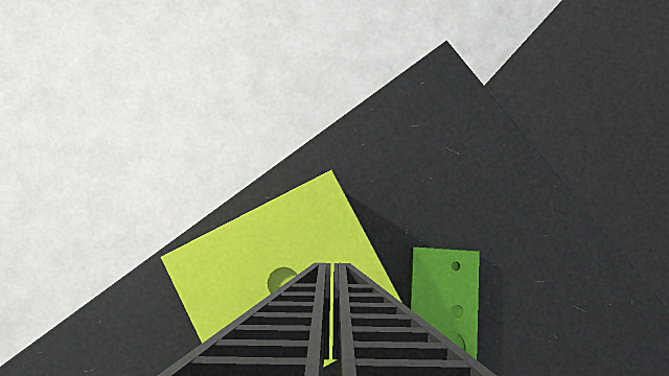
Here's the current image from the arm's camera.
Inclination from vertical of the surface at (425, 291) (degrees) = 90 degrees
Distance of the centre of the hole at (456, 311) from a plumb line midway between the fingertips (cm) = 11.4 cm
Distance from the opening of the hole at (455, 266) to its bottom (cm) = 0.8 cm
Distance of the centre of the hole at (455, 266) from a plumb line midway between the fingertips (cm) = 11.1 cm
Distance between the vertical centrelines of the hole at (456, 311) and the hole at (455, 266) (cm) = 3.6 cm
